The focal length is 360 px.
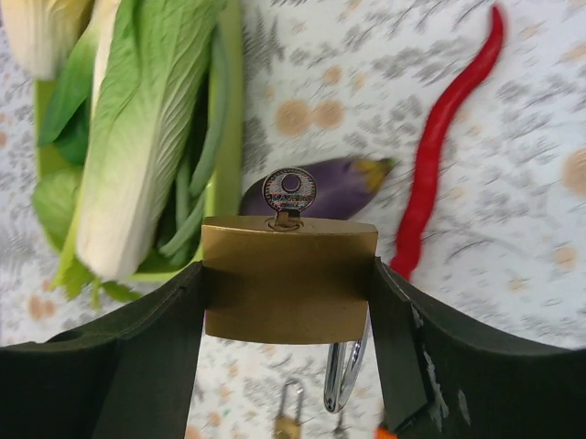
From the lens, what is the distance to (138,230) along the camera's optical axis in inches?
13.02

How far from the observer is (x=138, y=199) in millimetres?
313

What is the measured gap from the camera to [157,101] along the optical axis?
0.931ft

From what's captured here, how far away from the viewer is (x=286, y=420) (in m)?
0.40

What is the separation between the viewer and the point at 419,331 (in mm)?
87

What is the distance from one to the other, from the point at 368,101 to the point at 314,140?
0.212 ft

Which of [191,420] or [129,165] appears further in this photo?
[191,420]

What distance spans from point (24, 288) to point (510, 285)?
2.407ft

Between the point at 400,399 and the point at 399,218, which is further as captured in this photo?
the point at 399,218

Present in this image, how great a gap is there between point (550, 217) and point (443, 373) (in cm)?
27.4

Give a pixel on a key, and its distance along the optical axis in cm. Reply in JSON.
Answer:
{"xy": [289, 192], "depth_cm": 13.8}

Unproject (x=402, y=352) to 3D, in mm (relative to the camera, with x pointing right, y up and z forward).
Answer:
(30, -36, 100)

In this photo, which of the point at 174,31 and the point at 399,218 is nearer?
the point at 174,31

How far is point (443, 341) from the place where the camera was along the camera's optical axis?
74mm

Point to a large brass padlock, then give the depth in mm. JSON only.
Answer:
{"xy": [289, 279], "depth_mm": 135}

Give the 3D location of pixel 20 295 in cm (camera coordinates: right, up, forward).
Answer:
(-48.4, -12.8, 63.0)

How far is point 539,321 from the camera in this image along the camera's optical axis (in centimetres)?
29.0

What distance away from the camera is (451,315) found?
0.297 feet

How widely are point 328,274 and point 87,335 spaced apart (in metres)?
0.08
